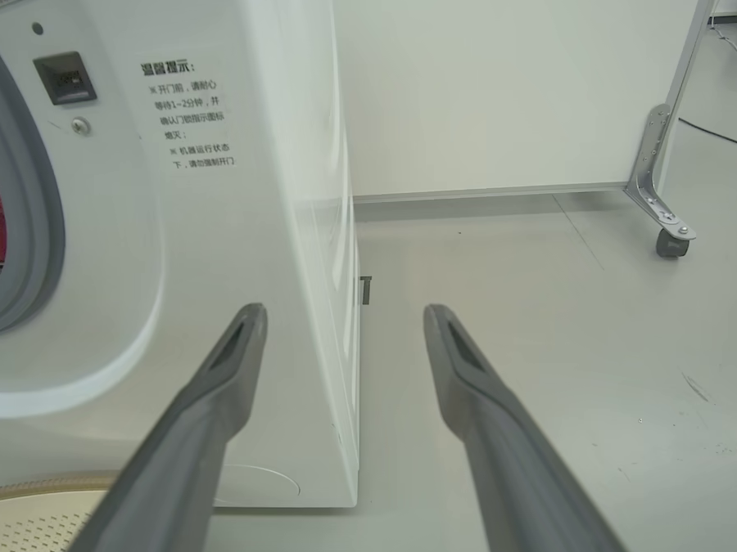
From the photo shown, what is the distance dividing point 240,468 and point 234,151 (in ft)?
1.01

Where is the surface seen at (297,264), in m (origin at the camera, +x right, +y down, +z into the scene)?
(-0.039, -0.007, 0.220)

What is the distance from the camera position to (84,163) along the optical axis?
0.640 feet

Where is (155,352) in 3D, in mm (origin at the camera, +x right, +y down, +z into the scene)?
(-143, 50, 253)

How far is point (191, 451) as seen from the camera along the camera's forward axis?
63 millimetres

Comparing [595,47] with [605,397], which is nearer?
[605,397]

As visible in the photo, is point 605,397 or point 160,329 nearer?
point 160,329

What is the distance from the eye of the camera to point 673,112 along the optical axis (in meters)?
0.78

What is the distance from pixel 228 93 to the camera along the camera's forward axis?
0.545 feet

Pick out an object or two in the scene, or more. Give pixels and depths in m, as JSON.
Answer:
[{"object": "caster", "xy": [672, 246], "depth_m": 0.761}]

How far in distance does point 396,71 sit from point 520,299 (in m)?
0.45

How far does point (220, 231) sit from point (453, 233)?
0.74 metres

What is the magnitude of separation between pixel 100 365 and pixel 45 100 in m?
0.19

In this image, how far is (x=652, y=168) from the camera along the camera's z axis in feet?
2.78

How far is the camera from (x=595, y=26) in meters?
0.70

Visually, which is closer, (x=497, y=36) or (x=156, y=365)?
(x=156, y=365)

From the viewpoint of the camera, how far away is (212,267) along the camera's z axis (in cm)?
21.5

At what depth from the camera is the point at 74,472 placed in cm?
35.8
